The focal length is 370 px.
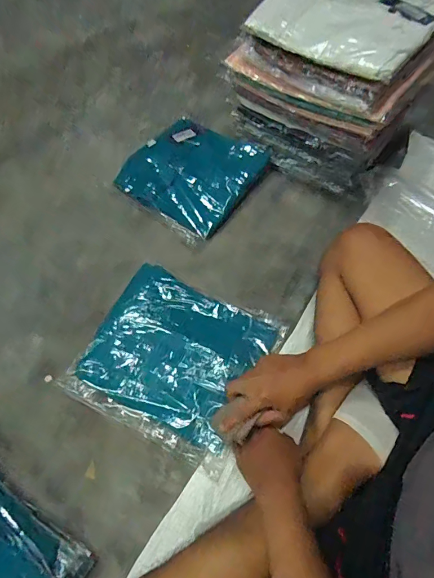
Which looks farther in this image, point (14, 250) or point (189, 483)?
point (14, 250)

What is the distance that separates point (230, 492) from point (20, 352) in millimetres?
439

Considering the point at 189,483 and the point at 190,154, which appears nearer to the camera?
the point at 189,483

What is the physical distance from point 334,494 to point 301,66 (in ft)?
2.102

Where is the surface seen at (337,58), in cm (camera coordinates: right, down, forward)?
(19.1, -36.5, 58.5)

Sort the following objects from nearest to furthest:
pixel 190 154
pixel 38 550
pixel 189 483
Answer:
pixel 38 550 < pixel 189 483 < pixel 190 154

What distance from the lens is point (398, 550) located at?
38.0 cm

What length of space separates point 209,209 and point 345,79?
1.064ft

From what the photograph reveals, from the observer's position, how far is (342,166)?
72.2 cm

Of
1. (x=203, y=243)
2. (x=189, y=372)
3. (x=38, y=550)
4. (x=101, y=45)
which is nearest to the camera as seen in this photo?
(x=38, y=550)

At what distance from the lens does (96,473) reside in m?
0.576

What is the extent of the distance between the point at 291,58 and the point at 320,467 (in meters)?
0.630

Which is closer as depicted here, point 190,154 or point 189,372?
point 189,372

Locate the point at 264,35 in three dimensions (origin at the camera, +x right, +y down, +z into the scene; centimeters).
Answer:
(8.0, -42.9, 62.5)

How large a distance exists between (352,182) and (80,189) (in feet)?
1.867

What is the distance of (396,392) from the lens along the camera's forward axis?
0.498 meters

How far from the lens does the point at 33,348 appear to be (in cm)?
67.4

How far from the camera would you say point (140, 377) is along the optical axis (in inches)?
24.21

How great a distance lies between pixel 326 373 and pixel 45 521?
0.444 meters

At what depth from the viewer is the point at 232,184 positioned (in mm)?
768

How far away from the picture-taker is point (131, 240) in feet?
2.458

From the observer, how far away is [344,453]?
481mm

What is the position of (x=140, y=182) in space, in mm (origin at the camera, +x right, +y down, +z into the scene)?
(-163, -226, 783)
